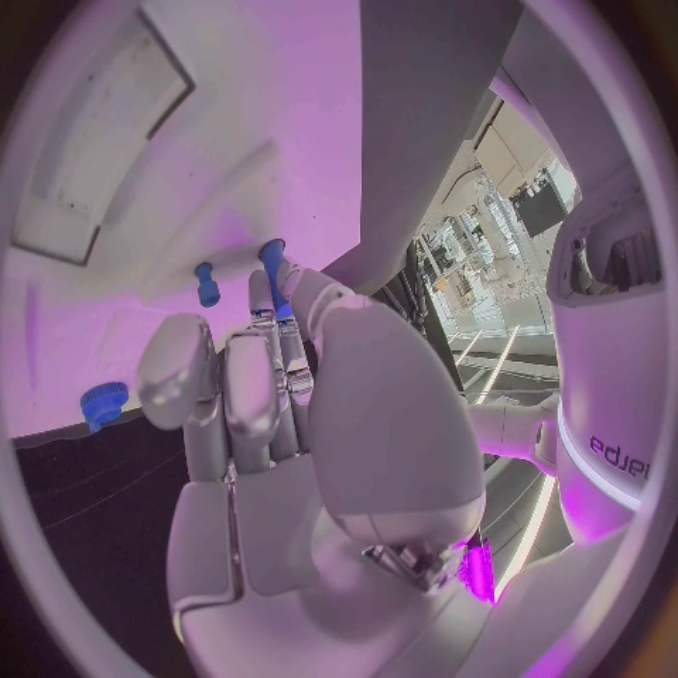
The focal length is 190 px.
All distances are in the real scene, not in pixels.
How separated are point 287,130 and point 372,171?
0.083 metres

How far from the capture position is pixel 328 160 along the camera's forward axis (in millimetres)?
96

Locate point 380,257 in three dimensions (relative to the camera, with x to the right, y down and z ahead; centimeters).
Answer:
(8.9, -12.0, 33.5)

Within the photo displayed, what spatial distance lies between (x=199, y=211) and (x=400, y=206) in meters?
0.214

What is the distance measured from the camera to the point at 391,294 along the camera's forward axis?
661 millimetres

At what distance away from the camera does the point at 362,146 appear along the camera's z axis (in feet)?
0.325

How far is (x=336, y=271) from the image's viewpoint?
0.268 meters

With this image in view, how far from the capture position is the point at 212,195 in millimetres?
69

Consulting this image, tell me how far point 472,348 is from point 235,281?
189.35 inches

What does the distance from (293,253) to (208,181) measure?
9.9 centimetres

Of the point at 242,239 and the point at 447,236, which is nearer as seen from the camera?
the point at 242,239

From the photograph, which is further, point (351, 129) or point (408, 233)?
point (408, 233)

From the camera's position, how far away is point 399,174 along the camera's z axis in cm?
14.6

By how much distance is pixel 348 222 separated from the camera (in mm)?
172

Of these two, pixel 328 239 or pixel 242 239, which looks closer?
pixel 242 239

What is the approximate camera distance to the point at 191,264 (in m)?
0.092

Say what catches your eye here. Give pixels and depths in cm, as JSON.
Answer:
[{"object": "blue peg", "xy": [271, 267], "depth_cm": 12.2}]

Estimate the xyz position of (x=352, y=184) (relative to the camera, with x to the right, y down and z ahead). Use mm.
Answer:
(15, -95, 127)
